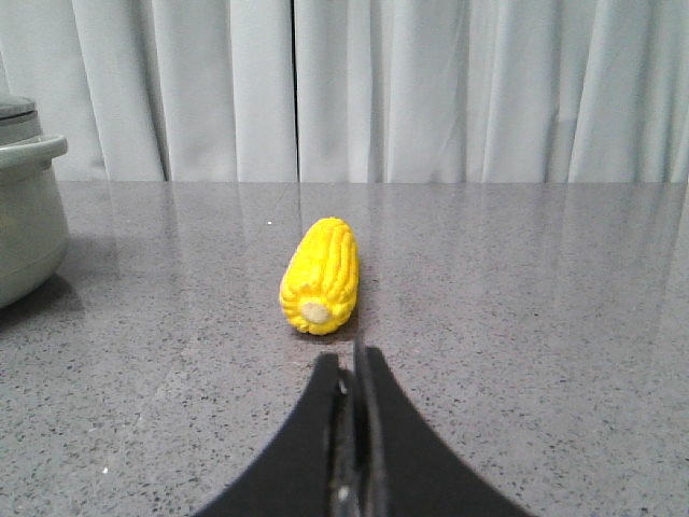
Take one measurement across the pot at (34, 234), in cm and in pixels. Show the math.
True size ≈ 13.9 cm
Edge pixels: (33, 102), (33, 289)
Apparent size = 289 − 102 = 187 px
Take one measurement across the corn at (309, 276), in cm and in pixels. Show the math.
True size ≈ 5.2 cm
Edge pixels: (283, 276), (357, 276)
Apparent size = 357 − 283 = 74 px
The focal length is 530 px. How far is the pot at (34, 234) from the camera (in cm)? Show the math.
Distance = focal length × true size ÷ apparent size = 530 × 13.9 ÷ 187 = 39.4 cm
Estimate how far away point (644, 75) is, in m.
0.714
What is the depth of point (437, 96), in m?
0.731
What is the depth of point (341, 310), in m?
0.338
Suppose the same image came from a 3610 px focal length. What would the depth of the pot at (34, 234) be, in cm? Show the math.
Distance = focal length × true size ÷ apparent size = 3610 × 13.9 ÷ 187 = 268.3 cm
